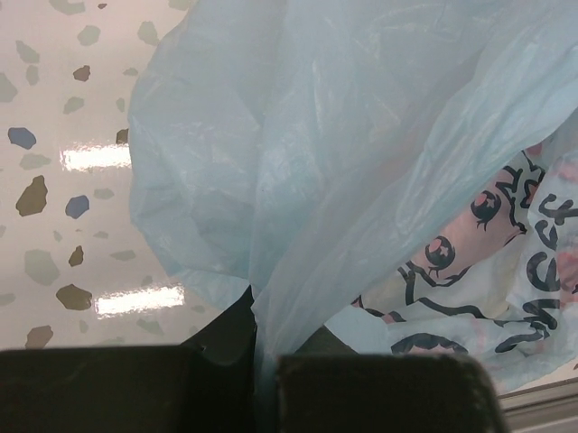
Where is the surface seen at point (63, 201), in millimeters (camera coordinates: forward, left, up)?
(215, 143, 11)

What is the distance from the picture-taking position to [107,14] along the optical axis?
0.214m

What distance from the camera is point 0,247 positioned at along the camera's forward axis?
0.210m

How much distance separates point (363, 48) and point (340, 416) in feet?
0.747

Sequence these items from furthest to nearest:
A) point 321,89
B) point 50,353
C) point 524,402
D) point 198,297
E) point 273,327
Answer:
1. point 524,402
2. point 198,297
3. point 321,89
4. point 273,327
5. point 50,353

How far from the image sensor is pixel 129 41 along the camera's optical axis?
21.7 centimetres

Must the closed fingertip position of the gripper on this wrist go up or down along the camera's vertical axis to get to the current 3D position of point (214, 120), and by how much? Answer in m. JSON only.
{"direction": "up", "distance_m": 0.083}

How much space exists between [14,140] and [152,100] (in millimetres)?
85

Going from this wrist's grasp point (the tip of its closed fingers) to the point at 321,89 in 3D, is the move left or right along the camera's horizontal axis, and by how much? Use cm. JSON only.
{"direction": "right", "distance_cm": 2.4}

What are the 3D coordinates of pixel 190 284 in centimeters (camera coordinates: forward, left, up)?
(22.5, 6.7, -4.2)

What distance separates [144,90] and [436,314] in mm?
235

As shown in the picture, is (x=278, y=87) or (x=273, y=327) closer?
(x=273, y=327)

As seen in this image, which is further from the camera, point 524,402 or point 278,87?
point 524,402

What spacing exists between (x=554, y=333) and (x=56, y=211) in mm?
334

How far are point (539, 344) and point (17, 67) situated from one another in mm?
378

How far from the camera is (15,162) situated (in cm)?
20.9

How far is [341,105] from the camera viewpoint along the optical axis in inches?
8.32

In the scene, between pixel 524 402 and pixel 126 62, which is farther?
pixel 524 402

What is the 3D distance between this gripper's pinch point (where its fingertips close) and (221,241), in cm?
6.8

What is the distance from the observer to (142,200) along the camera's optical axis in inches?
8.45

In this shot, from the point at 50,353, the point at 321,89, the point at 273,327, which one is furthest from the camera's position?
the point at 321,89

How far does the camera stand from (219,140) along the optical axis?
20.5cm

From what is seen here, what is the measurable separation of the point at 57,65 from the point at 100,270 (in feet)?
0.418

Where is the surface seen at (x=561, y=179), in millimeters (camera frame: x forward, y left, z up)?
(232, -178, 26)

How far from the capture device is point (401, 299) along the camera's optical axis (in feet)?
0.767

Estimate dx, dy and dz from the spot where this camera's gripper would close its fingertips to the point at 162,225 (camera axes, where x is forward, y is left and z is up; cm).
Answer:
(6.4, 7.2, 2.0)

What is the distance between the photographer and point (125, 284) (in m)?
0.223
